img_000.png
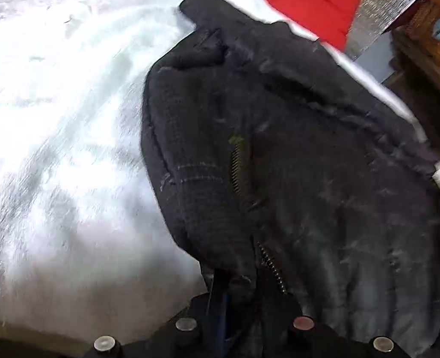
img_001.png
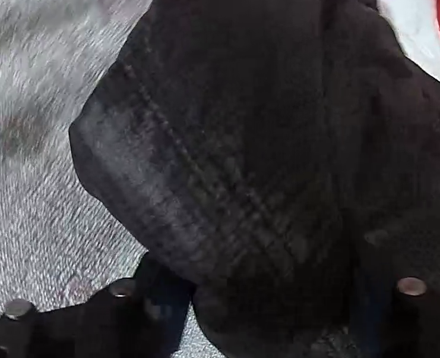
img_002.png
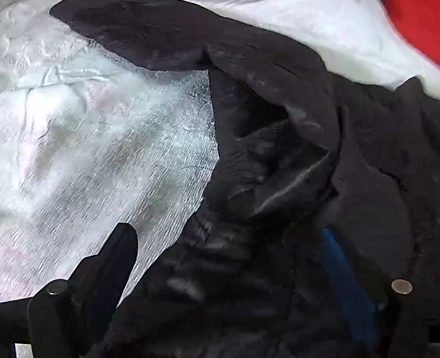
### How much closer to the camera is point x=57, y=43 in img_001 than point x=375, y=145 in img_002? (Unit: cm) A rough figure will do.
12 centimeters

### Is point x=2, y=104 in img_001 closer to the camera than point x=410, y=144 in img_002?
yep

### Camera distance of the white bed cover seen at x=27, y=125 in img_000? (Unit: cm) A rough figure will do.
about 14 centimeters

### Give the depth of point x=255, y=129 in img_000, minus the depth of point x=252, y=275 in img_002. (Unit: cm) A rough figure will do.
5 centimeters

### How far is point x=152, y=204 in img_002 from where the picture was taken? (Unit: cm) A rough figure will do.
about 19 centimeters

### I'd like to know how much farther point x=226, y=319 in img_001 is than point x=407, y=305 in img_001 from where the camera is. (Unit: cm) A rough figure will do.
about 2 centimeters

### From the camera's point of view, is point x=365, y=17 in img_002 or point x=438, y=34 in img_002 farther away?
point x=438, y=34 in img_002

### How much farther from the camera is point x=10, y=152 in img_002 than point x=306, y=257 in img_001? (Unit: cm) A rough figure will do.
8 centimeters

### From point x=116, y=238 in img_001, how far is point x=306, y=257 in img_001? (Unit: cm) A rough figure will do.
about 7 centimeters

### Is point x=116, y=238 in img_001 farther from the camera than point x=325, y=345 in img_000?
yep

